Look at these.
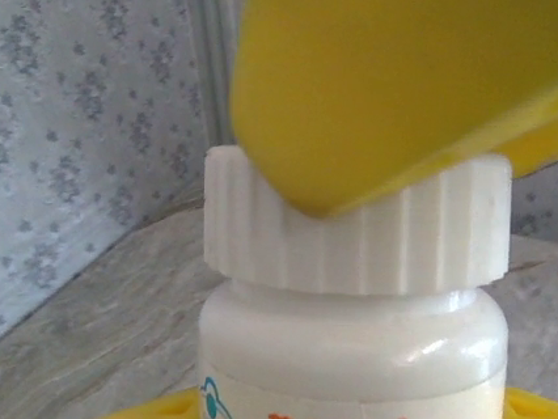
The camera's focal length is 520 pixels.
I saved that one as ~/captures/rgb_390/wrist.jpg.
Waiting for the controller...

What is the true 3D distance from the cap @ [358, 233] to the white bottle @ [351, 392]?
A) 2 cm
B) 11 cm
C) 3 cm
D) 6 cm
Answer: A)
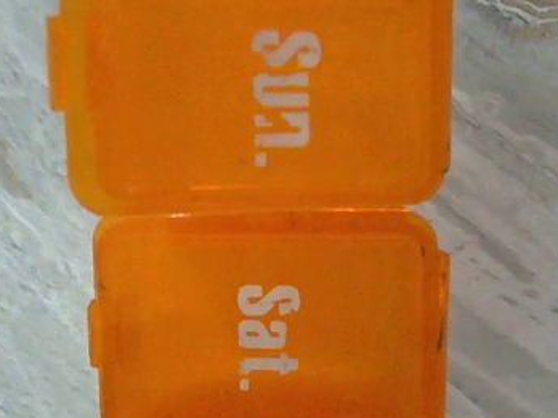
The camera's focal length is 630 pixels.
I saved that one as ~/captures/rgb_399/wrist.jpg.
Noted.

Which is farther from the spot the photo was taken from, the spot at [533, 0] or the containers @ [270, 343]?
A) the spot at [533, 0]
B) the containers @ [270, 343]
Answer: A)
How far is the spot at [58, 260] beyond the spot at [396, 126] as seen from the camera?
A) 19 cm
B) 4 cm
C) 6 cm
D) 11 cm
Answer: D)
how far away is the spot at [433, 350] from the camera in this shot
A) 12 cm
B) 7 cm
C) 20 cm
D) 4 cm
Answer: B)
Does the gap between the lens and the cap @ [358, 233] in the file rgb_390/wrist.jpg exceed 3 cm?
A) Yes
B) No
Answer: A)
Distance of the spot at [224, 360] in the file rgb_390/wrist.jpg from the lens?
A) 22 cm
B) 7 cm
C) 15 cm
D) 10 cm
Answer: B)
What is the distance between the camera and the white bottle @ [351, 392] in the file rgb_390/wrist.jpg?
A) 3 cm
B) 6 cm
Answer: B)
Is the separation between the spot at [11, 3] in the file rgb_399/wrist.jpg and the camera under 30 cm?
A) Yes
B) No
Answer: A)
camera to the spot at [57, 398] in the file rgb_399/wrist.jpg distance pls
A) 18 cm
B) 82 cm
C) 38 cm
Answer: A)
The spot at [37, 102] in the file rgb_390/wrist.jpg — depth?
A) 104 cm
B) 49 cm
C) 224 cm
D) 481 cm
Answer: B)
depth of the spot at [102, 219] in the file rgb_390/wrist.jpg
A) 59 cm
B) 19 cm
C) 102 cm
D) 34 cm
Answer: A)
